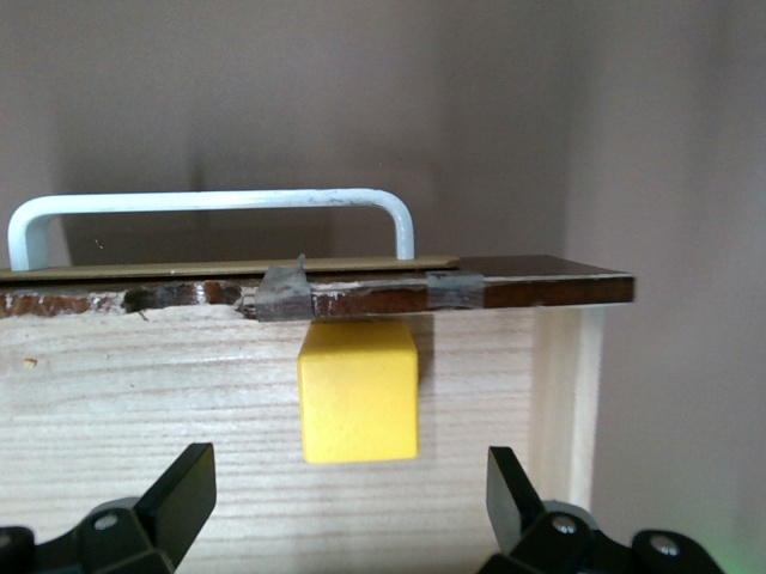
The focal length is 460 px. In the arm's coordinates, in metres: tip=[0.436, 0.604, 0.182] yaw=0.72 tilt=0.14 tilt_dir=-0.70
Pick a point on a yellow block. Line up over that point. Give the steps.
Yellow block: at (357, 365)
Spot straight below the gripper: (357, 414)
Gap right in the image: about 0.001 m
Gap up in the image: about 0.021 m
Image right, in the arm's axes = (cos(yaw), sin(yaw)) = (cos(0.72), sin(0.72)) = (0.752, 0.659)
Image up, in the arm's axes = (-sin(yaw), cos(yaw)) = (-0.659, 0.752)
Move = gap right * image right + gap up * image up = 0.001 * (0.752, 0.659) + 0.021 * (-0.659, 0.752) = (-0.013, 0.016) m
Goal = tip + move = (0.436, 0.604) + (-0.013, 0.016) = (0.423, 0.620) m
Length of the move = sqrt((-0.013)^2 + 0.016^2) = 0.021 m
Lined up before the move (within 0.02 m)? 0.021 >= 0.02, so no
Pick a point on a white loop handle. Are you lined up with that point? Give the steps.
White loop handle: at (28, 227)
Spot straight below the gripper: (357, 414)
Gap right in the image: about -0.133 m
Gap up in the image: about 0.077 m
Image right, in the arm's axes = (cos(yaw), sin(yaw)) = (cos(0.72), sin(0.72)) = (0.752, 0.659)
Image up, in the arm's axes = (-sin(yaw), cos(yaw)) = (-0.659, 0.752)
Move = gap right * image right + gap up * image up = -0.133 * (0.752, 0.659) + 0.077 * (-0.659, 0.752) = (-0.151, -0.030) m
Goal = tip + move = (0.436, 0.604) + (-0.151, -0.030) = (0.285, 0.574) m
Length of the move = sqrt((-0.151)^2 + (-0.030)^2) = 0.154 m
Lined up (within 0.02 m)? 0.154 >= 0.02, so no
